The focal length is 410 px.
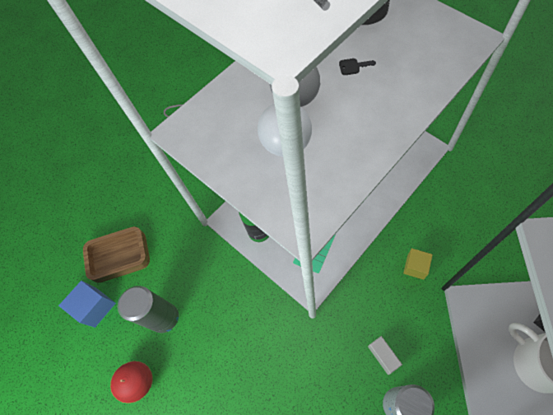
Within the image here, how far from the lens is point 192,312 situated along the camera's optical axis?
76.1 cm

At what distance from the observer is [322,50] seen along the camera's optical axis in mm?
206

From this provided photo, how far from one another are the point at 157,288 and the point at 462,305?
21.84 inches

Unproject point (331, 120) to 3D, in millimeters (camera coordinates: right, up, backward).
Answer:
(73, 116, -545)

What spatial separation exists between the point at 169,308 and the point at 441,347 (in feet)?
1.542

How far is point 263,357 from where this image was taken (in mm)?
714

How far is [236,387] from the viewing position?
699mm

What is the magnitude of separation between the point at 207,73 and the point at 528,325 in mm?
858

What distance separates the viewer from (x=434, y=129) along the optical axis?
0.873m

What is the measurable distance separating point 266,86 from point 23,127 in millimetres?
684

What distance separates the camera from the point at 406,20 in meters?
0.609

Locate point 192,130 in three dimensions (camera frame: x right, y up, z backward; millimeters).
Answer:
(-111, 102, -559)

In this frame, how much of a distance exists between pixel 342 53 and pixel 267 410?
57.4 centimetres

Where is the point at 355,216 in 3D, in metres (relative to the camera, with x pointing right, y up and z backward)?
(0.155, -0.017, -0.800)

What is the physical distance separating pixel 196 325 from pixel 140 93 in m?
0.563

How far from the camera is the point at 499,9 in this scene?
3.296 feet

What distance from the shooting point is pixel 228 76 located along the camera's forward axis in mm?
594

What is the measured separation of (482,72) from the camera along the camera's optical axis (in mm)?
926
